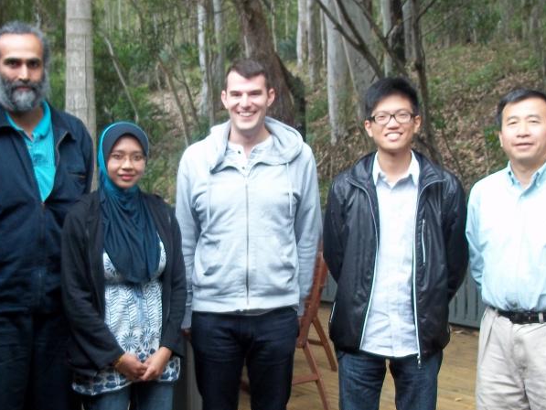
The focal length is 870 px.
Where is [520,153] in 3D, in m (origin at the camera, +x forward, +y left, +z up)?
(3.26, -0.91, 0.19)

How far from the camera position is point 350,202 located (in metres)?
3.41

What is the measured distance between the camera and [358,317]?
3.30 m

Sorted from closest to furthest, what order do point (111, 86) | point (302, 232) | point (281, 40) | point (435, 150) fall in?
point (302, 232) < point (435, 150) < point (111, 86) < point (281, 40)

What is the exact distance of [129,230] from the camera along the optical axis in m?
3.10

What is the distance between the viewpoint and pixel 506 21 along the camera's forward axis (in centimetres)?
2105

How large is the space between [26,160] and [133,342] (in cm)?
75

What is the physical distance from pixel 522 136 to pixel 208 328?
1.37 m

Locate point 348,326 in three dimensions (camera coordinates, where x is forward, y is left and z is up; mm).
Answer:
(3314, -285, -457)

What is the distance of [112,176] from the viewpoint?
3.10 meters

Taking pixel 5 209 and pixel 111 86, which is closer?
pixel 5 209

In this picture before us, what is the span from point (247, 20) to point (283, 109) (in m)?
1.39

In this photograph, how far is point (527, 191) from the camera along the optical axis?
10.8ft

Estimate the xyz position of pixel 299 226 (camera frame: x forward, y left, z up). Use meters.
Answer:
(3.49, -0.10, -0.09)

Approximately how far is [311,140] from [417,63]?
10.8m

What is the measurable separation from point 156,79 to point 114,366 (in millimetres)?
22080

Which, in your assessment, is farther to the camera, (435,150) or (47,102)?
(435,150)

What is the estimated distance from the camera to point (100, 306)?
3.00 m

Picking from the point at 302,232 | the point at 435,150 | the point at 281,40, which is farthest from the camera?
the point at 281,40

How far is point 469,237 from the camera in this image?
3493 millimetres

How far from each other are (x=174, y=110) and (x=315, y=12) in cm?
528

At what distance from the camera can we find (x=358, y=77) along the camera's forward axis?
39.9 feet

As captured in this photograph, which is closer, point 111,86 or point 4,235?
point 4,235
